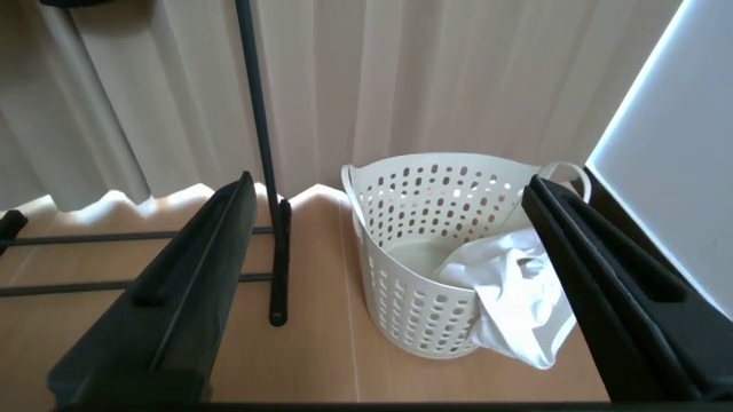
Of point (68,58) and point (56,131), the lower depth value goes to point (68,58).
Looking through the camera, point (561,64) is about 1009 mm away.
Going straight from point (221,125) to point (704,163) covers 1234 mm.
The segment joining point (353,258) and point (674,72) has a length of 994 mm.
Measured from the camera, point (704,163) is 891 mm away.
